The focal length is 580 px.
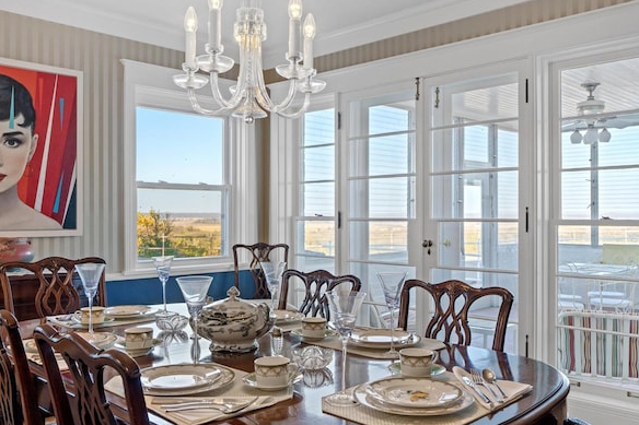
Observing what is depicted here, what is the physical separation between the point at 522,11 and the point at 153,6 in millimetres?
2293

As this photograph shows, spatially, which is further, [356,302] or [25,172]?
[25,172]

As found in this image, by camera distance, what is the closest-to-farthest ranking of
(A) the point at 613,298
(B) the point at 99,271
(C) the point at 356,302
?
(C) the point at 356,302
(B) the point at 99,271
(A) the point at 613,298

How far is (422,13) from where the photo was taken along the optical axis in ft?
12.2

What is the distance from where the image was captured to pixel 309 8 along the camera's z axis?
3.75 metres

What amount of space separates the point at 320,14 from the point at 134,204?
6.06ft

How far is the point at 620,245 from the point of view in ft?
10.0

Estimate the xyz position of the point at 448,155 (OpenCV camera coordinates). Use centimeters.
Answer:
(83, -37, 372)

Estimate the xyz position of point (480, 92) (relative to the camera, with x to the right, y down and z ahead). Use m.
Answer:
(1.00, -0.75, 3.58)

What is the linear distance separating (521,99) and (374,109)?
3.70 feet

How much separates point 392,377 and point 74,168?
9.75 ft

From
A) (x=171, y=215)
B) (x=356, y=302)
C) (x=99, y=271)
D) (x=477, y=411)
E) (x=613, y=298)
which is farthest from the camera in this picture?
(x=171, y=215)

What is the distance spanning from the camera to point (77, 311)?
99.5 inches

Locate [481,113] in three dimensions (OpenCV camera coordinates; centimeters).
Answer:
(101, -62, 356)

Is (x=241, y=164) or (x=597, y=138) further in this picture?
(x=241, y=164)

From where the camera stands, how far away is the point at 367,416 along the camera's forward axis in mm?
1278

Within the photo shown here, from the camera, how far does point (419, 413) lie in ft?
4.14

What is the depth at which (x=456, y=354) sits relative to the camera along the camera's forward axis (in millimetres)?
1877

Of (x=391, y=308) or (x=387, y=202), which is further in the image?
(x=387, y=202)

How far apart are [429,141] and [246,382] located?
2632 mm

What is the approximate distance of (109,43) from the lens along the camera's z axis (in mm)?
3961

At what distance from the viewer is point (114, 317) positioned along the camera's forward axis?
239cm

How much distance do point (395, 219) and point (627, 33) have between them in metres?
1.77
